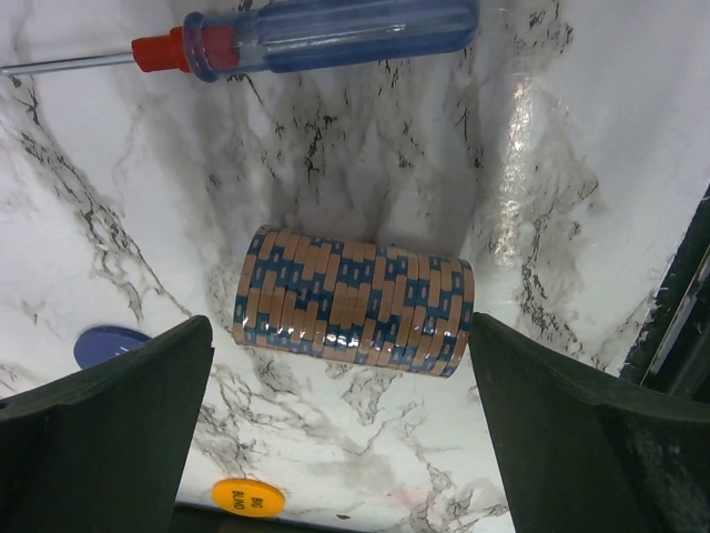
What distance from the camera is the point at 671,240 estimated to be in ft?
0.476

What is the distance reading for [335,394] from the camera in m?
0.212

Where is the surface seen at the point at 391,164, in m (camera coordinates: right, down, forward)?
(0.010, -0.032, 0.135)

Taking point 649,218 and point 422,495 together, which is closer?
point 649,218

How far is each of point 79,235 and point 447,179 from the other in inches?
5.32

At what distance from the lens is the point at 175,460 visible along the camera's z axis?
11.7 centimetres

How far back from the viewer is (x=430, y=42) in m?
0.101

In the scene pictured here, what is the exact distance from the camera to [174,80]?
0.123 meters

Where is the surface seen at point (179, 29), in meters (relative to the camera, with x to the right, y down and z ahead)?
(-0.044, -0.059, 0.105)

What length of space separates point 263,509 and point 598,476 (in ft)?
0.925

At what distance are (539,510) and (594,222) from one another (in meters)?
0.092

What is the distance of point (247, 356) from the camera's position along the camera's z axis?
0.199 m

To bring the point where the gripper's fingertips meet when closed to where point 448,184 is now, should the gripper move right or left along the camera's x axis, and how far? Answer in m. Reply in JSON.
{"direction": "right", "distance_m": 0.034}

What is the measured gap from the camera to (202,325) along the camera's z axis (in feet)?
0.456

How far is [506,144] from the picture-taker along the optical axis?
0.128 meters

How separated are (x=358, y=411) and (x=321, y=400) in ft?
0.067

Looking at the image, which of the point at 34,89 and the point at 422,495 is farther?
the point at 422,495

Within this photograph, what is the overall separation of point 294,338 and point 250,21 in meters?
0.083

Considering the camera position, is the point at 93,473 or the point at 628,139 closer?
the point at 93,473

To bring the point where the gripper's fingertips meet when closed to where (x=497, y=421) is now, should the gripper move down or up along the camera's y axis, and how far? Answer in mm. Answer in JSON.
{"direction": "down", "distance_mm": 23}

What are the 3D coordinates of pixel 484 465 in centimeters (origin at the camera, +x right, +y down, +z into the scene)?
(7.2, 11.2, 24.6)

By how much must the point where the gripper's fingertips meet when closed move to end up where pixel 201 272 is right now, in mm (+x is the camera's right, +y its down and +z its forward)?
(-55, -18, 19)

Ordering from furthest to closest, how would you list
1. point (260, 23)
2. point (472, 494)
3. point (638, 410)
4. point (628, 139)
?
point (472, 494)
point (628, 139)
point (260, 23)
point (638, 410)

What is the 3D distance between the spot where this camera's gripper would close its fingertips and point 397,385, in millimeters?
70

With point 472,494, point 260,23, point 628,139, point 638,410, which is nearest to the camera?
point 638,410

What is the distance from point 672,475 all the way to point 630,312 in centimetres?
12.9

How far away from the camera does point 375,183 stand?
139mm
